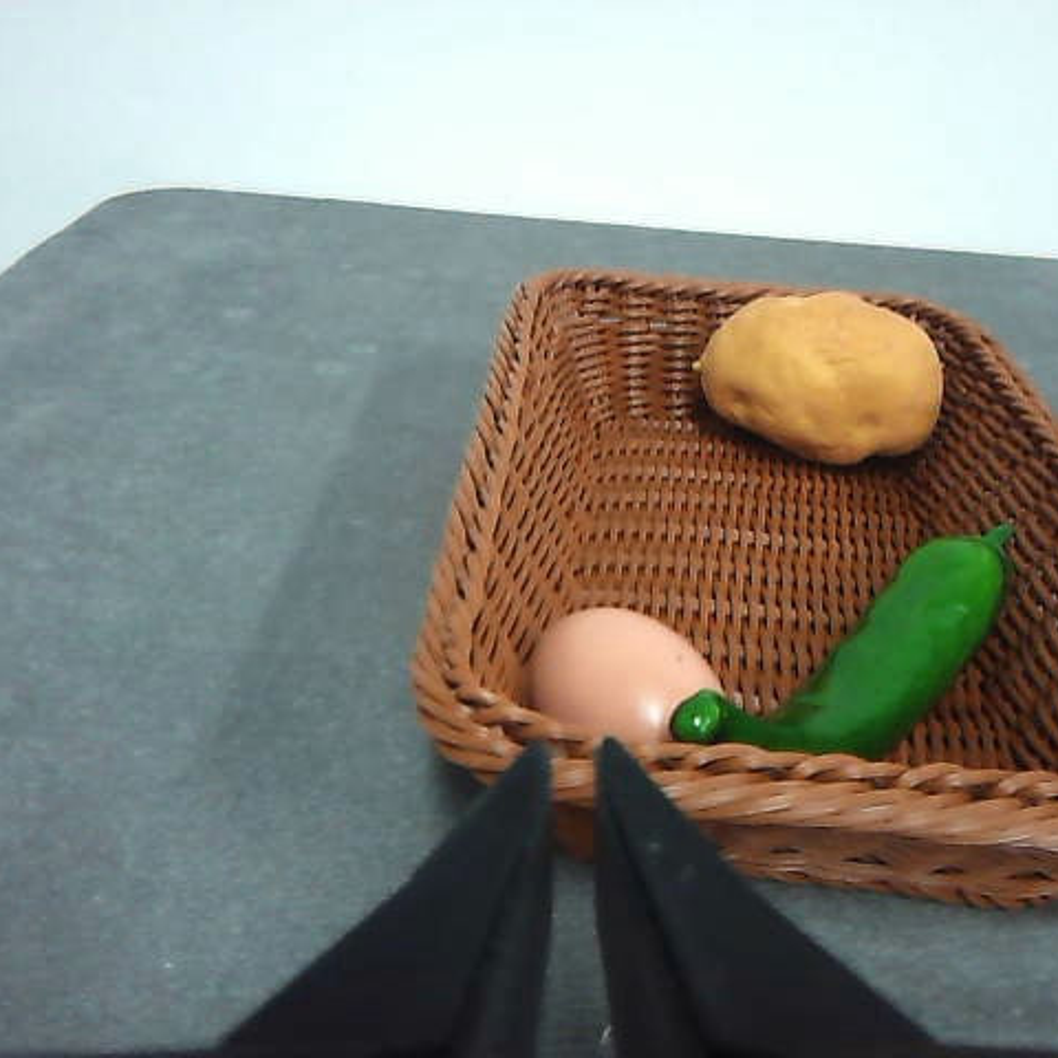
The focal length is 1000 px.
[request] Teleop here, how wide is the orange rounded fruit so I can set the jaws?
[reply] 91mm, roughly.
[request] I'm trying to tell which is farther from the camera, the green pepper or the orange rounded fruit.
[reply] The orange rounded fruit sits farther back.
